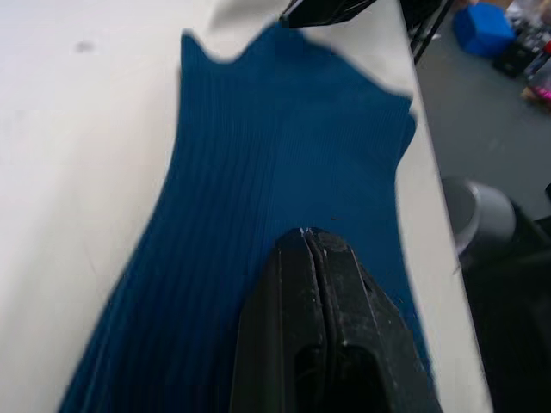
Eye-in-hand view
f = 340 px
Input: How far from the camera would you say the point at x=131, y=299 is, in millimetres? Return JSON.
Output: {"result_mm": 83}
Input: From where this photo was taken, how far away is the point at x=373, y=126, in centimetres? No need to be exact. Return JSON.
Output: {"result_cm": 14}
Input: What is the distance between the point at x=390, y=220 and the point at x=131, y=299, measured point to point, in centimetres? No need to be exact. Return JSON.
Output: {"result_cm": 9}
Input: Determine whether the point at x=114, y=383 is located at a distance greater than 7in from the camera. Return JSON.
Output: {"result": false}
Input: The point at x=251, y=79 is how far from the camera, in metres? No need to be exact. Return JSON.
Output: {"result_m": 0.14}
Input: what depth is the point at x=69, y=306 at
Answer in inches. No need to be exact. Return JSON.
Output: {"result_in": 3}
